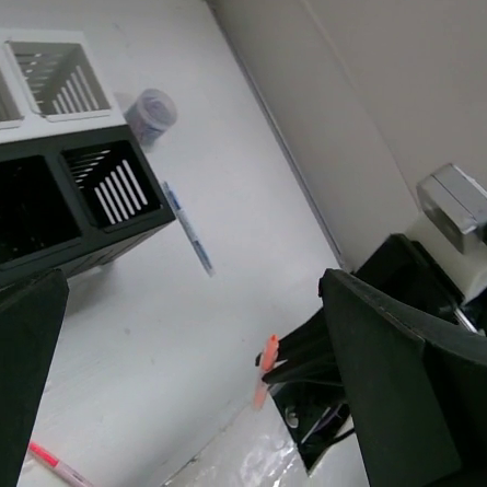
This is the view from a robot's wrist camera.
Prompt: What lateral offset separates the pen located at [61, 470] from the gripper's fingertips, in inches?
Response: 5.1 inches to the left

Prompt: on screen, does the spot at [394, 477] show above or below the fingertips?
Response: below

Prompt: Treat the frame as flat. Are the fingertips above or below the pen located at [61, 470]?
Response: above

